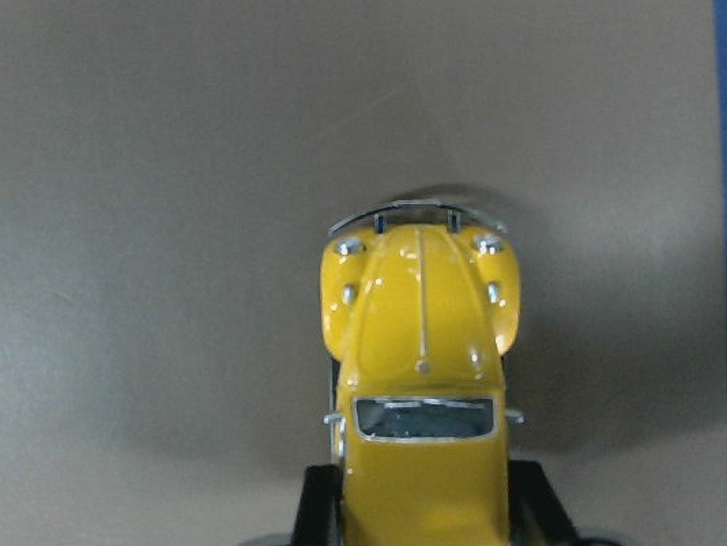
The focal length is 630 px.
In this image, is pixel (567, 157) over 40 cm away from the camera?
nope
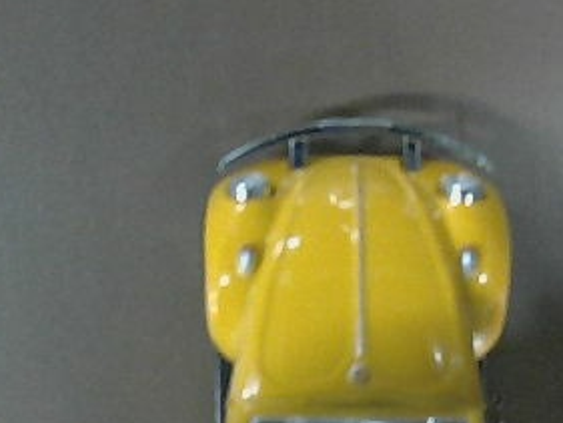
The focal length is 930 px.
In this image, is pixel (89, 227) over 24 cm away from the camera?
nope
